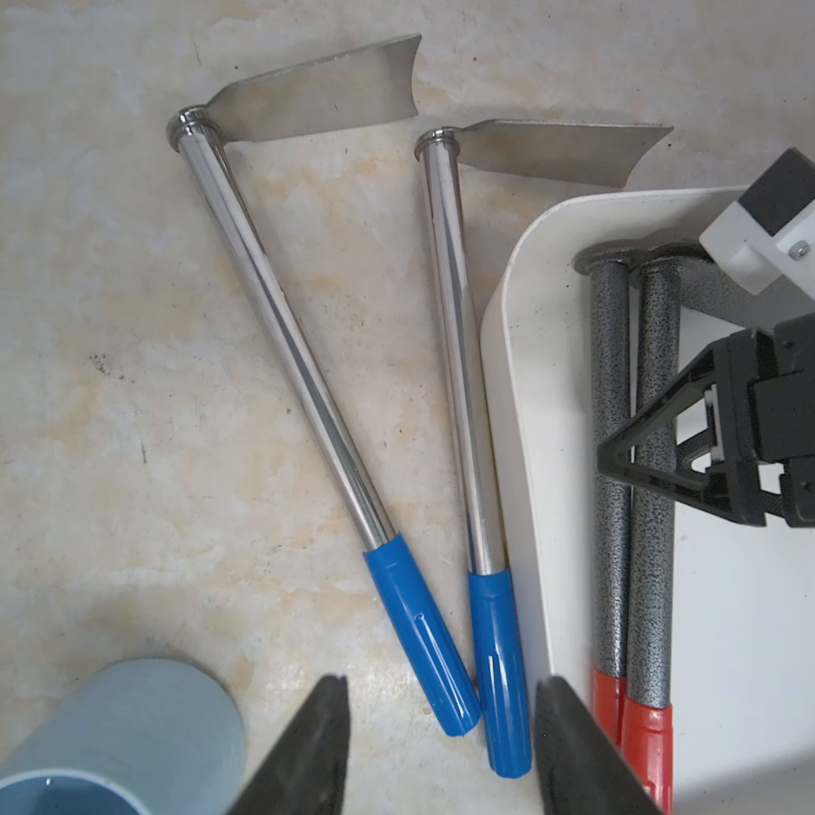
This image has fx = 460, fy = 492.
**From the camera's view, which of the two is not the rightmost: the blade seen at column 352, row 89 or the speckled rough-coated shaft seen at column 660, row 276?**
the blade

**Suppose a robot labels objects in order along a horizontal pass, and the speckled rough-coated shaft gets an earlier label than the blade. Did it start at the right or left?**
right

